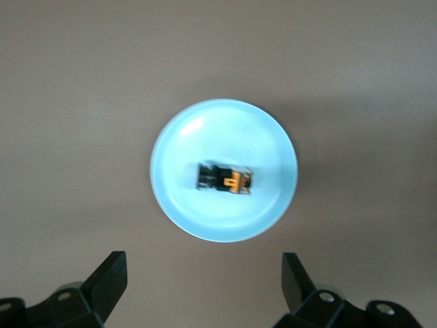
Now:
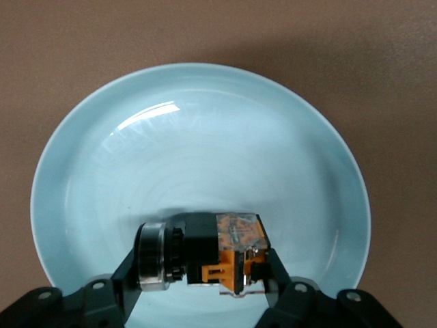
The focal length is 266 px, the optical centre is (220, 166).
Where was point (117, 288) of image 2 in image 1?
on the gripper
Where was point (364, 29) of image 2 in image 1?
[293, 90]
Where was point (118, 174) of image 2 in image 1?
[187, 144]
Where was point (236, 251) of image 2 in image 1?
[239, 173]
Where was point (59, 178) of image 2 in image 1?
[163, 143]
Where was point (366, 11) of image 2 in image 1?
[293, 84]
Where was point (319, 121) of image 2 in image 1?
[273, 125]
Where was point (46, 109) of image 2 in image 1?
[157, 113]
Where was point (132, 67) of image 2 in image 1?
[198, 98]
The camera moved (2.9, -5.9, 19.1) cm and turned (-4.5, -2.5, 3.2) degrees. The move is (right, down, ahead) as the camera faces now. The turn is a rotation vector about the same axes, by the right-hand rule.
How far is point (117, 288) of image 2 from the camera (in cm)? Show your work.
Match in image 1: it moves with the camera, so can't triangulate
Depth ≈ 11.8 cm
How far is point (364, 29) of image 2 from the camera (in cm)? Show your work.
Match in image 1: (293, 90)
Lens distortion: small
With the camera's turn undone = (293, 90) rotated by (4.5, 2.5, -3.2) degrees = (303, 61)
Disparity in x = 303 - 364 = -61 px
Pixels from centre = 303 - 220 = 83 px
Depth = (focal length · move right - pixels from centre · move ahead) / disparity = (266 · 2.9 - 83 · 19.1) / (-61) = (771.4 - 1585.3) / (-61) = -813.9 / (-61) = 13.3 cm
